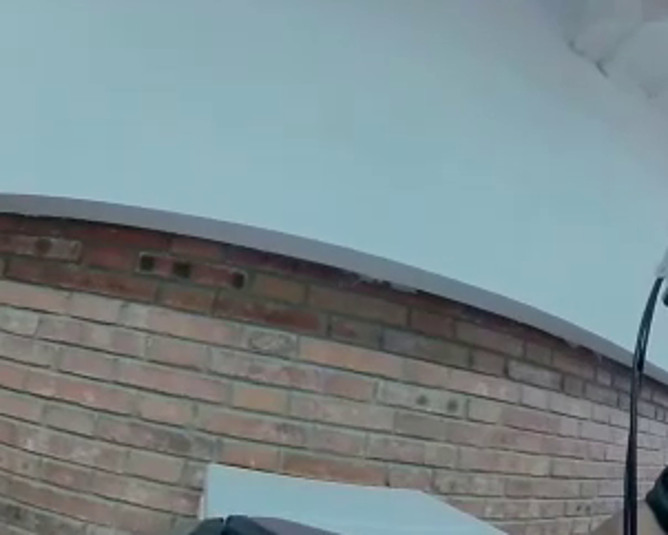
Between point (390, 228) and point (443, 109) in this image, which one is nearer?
point (390, 228)

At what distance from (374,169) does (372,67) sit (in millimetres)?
321

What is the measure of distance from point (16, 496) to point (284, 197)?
2.678 ft

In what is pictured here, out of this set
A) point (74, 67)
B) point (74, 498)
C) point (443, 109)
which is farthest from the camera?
point (443, 109)

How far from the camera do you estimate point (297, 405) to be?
63.5 centimetres

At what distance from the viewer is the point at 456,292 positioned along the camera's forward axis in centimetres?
75.8

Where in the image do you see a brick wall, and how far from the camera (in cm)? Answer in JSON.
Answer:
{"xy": [80, 357], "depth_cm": 51.2}

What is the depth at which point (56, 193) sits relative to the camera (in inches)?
18.91

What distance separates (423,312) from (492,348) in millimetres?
220

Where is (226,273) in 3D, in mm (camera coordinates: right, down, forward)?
(-218, 6, 678)

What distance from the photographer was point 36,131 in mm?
509

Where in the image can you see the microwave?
[368,522]

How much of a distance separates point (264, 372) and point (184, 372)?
0.161 m

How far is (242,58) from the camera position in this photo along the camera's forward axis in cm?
72.2

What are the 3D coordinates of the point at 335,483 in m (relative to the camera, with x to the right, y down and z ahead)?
(0.026, 0.424, 0.593)

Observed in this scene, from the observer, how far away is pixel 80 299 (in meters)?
0.552

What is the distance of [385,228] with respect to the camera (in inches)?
26.46

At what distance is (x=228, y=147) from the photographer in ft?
2.043

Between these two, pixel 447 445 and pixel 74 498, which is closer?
pixel 74 498
